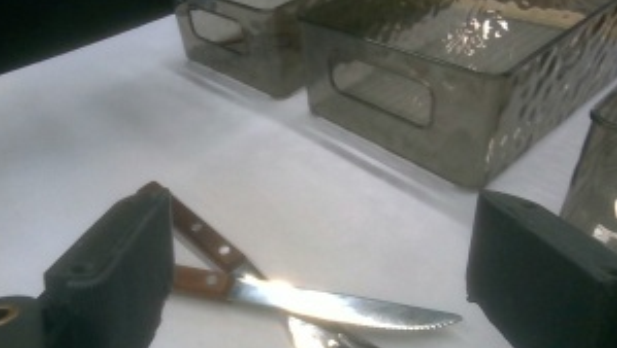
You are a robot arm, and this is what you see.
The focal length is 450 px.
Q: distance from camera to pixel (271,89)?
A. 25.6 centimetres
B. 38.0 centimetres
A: B. 38.0 centimetres
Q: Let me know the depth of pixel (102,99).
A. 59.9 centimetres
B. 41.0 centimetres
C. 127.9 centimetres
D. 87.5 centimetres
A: B. 41.0 centimetres
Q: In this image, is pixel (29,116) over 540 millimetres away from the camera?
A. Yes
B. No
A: B. No
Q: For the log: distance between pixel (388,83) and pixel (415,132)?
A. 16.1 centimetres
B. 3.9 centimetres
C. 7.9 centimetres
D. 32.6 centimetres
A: B. 3.9 centimetres
